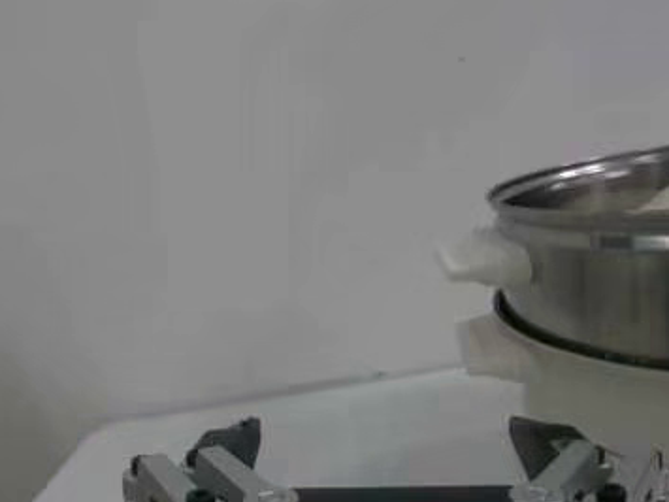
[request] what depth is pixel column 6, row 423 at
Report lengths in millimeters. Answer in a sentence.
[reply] The camera is separated from pixel column 6, row 423 by 705 mm.
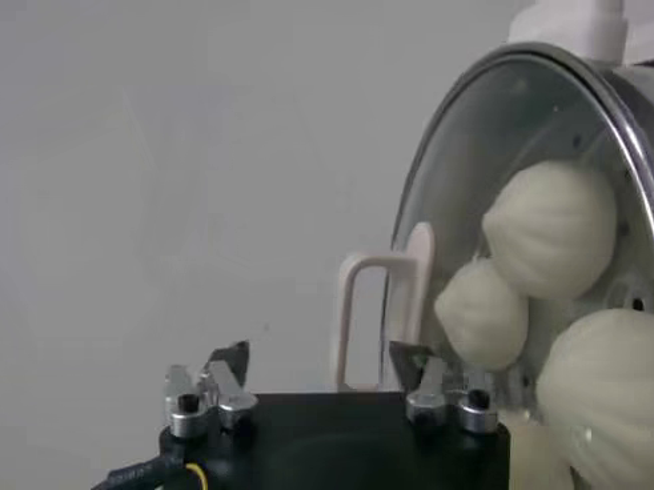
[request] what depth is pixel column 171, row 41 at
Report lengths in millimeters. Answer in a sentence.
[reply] The camera is separated from pixel column 171, row 41 by 474 mm.
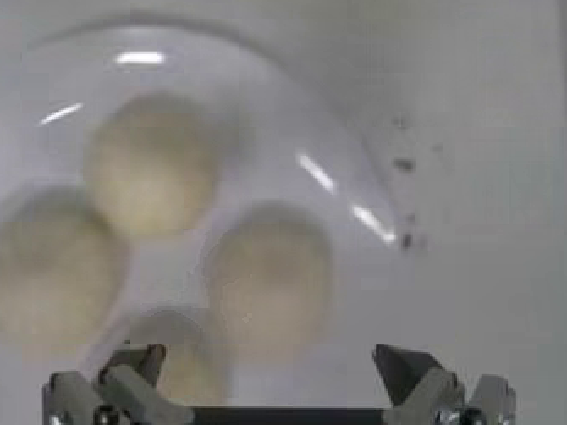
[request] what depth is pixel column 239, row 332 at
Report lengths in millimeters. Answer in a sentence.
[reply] The camera is separated from pixel column 239, row 332 by 334 mm.
